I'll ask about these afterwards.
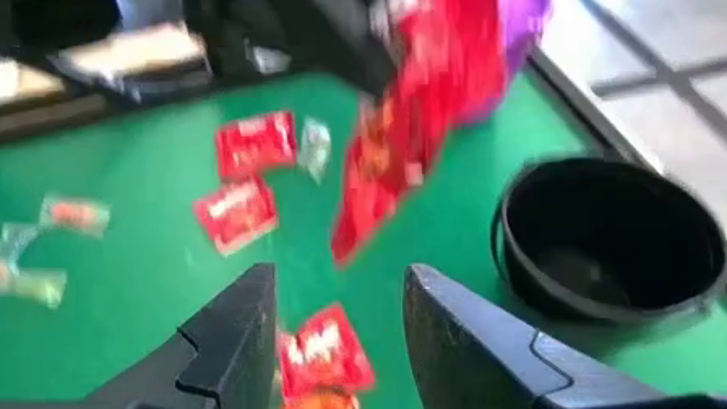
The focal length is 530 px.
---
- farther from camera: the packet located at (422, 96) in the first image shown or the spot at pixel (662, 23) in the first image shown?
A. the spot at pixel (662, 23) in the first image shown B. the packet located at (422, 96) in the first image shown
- A
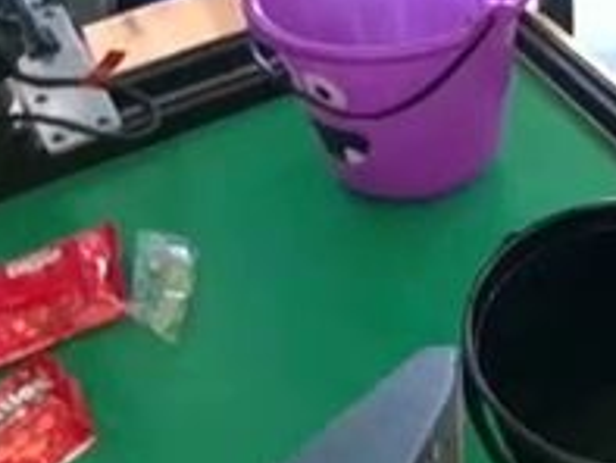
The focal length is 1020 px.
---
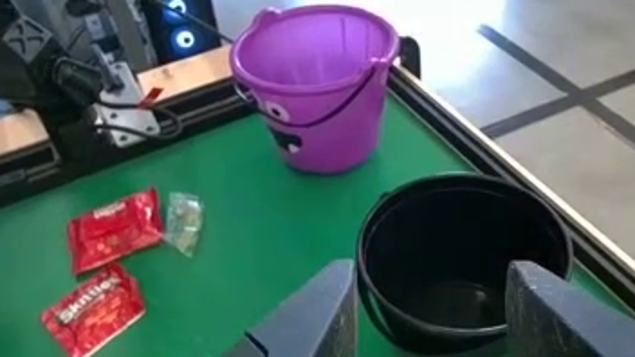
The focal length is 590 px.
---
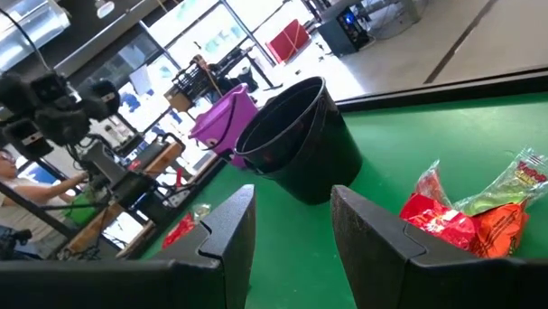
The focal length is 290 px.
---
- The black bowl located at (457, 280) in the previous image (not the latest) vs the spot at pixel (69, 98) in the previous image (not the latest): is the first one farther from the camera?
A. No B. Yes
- A
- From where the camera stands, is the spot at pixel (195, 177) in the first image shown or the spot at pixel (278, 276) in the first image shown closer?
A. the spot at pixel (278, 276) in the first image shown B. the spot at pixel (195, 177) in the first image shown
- A
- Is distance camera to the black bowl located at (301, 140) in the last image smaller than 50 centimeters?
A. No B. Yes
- B
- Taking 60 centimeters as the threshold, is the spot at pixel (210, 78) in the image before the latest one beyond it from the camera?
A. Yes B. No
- A
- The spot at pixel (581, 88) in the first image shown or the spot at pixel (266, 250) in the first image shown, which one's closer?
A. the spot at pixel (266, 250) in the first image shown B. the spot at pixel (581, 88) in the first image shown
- A
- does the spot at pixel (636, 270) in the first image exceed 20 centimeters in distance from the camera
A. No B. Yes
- B
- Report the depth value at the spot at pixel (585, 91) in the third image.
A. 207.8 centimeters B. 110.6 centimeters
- A
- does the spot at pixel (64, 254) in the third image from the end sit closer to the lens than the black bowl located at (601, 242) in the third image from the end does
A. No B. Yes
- A
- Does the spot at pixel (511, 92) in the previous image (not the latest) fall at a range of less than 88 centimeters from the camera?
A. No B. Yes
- A
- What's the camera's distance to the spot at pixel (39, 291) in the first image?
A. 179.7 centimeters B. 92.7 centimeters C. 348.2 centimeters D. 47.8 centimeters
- D
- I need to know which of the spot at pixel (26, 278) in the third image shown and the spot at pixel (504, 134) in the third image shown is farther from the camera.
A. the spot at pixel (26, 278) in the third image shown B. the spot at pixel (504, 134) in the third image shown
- B
